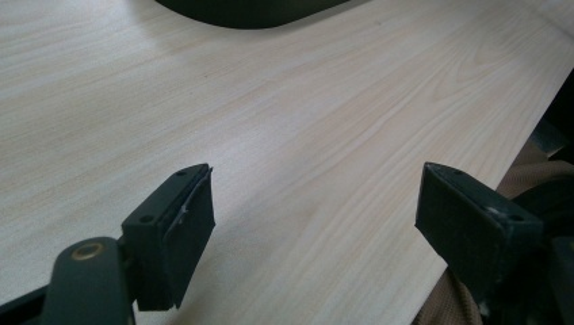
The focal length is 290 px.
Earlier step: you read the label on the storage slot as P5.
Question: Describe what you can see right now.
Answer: Two black gripper fingers are open over a pale wood-grain tabletop, with part of a dark object at the top and some brown and dark fabric beyond the table's edge at the right.

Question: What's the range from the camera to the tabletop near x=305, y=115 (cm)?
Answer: Roughly 17.5 centimetres.

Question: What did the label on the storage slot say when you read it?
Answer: The label on the storage slot said P5.

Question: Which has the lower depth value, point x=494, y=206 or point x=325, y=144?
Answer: Point x=494, y=206.

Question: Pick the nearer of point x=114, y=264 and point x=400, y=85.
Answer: Point x=114, y=264.

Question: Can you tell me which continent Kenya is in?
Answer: Kenya is in Africa.

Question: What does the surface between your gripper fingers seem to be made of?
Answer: Pale wood or wood-look laminate

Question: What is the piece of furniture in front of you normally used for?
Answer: A table is normally used for putting things on while working or eating.

